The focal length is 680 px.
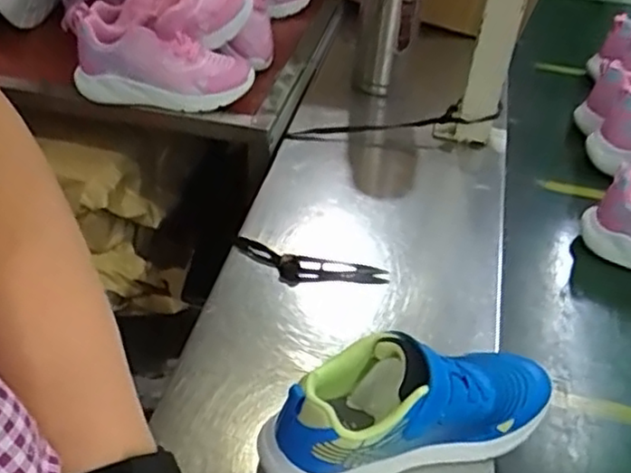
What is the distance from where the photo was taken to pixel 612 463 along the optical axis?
1.805 ft

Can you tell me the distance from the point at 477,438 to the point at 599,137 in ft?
1.740

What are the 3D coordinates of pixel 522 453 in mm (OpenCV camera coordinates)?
(170, 179, 544)

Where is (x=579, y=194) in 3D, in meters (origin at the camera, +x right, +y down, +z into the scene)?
(0.323, -0.047, 0.859)

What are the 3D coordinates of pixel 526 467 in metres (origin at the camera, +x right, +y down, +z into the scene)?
(0.170, 0.187, 0.534)

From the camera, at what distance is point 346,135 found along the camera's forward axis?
873 mm

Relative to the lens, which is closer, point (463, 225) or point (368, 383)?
point (368, 383)

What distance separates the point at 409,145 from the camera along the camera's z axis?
875mm

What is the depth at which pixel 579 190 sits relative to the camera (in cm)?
86.3

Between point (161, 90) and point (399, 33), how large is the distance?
32.0 cm

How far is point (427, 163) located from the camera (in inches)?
33.80

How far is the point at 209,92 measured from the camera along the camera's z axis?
840mm

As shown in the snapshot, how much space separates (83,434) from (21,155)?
0.141 metres

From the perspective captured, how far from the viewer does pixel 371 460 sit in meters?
0.444

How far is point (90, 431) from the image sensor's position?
30.0cm

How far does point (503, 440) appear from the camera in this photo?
498mm

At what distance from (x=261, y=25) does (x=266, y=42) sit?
1.15 inches

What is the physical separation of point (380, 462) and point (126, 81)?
56.6 centimetres

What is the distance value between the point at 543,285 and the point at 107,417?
53.8cm
